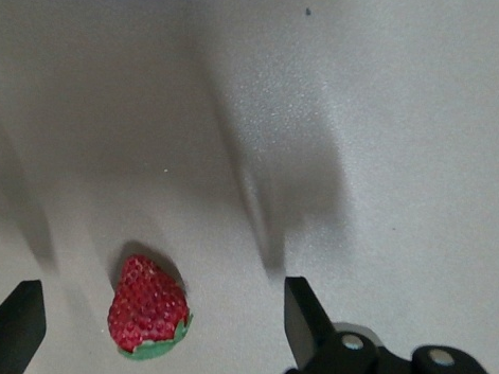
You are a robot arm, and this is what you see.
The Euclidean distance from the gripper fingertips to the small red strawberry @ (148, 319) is 18 mm.
